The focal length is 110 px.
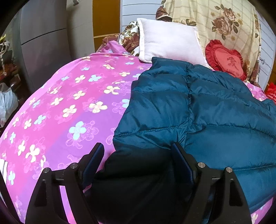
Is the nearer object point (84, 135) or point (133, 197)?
point (133, 197)

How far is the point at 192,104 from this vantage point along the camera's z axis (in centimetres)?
13.2

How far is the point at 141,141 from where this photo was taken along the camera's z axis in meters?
0.12

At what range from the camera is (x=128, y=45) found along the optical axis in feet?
1.88

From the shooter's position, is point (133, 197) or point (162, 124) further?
point (162, 124)

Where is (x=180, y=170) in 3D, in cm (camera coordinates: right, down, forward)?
(3.9, 5.0, 8.2)

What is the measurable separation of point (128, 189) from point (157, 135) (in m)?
0.07

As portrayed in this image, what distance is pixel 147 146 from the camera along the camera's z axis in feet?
0.38

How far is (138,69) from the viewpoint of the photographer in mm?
378

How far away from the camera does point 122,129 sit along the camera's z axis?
0.12 m

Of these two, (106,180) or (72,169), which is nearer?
(72,169)

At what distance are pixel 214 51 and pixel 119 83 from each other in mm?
797

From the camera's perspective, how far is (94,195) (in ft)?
0.28

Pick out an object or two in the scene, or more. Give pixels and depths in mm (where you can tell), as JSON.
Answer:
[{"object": "pink flowered bedspread", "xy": [65, 103], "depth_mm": 229}, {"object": "grey cabinet", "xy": [44, 39]}, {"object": "cream floral cloth", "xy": [215, 22]}, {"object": "white pillow", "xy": [169, 45], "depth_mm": 434}, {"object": "red heart-shaped cushion", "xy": [226, 58]}, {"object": "teal quilted puffer jacket", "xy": [198, 107], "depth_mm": 125}]

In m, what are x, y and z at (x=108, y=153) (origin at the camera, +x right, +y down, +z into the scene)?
(-0.044, 0.056, 0.147)

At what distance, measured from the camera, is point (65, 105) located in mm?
223

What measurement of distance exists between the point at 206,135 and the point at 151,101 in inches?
3.12

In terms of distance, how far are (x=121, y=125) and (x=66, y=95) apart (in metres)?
0.24
